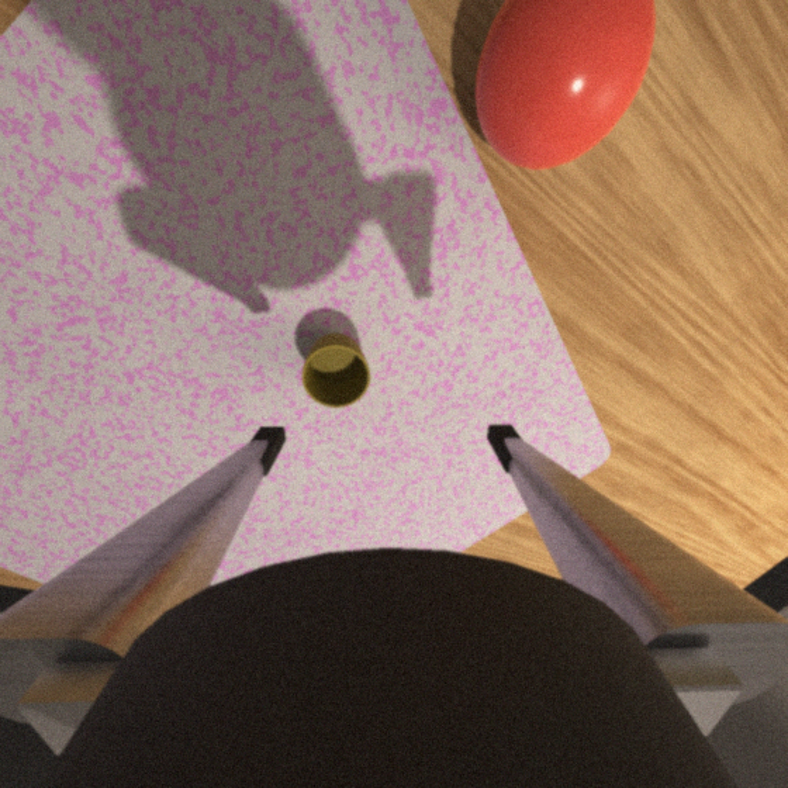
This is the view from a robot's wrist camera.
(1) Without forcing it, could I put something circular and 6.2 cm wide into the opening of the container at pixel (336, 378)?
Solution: No
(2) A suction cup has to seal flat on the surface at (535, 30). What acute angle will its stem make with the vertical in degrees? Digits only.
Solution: 49
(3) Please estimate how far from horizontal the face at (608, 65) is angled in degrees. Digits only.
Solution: 10
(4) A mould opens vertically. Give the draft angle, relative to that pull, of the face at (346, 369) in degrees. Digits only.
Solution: 89
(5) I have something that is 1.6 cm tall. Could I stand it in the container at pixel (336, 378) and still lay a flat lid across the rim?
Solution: Yes
